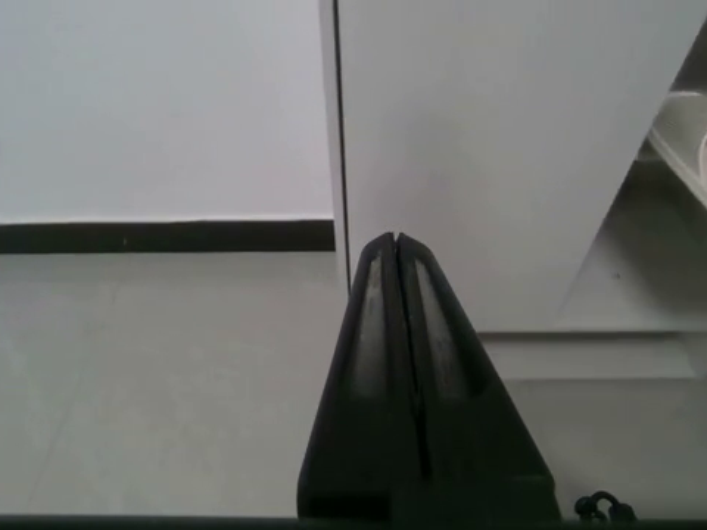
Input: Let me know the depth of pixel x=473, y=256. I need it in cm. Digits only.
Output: 48.2
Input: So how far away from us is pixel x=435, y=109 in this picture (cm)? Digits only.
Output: 36.1
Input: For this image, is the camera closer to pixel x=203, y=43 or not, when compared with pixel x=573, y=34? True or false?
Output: false
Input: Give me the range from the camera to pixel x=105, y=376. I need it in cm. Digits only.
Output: 70.4
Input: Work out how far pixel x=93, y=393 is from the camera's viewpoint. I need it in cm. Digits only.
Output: 68.8
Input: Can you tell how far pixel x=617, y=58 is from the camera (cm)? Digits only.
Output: 33.3
